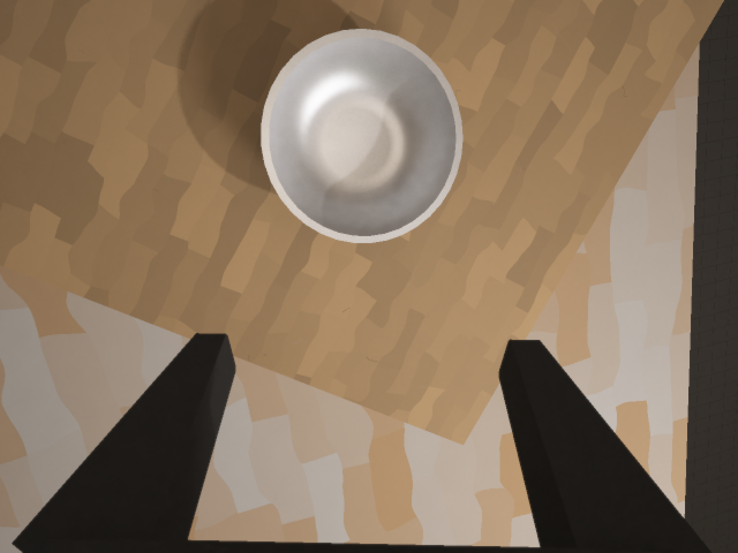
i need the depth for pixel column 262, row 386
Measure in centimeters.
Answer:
22.5 cm.
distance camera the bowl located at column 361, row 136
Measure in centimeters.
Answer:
20.2 cm.
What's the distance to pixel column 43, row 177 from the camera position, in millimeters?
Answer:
185 mm.
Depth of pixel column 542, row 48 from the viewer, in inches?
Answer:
8.4 in.
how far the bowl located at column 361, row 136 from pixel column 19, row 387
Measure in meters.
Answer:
0.189 m.
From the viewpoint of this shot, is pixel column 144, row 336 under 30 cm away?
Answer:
Yes.
